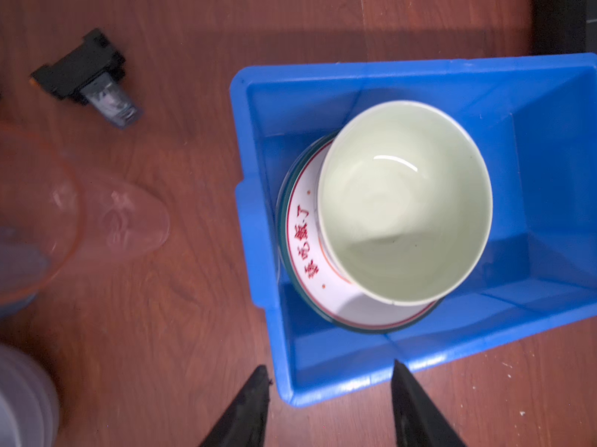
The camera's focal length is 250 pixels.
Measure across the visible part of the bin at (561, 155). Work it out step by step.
True span: about 24.0 cm
Edges: (414, 61), (451, 361)
Apparent span = sqrt((451 - 414)^2 + (361 - 61)^2) = 302 px
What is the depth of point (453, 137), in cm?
21.0
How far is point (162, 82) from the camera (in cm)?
26.6
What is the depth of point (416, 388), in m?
0.08
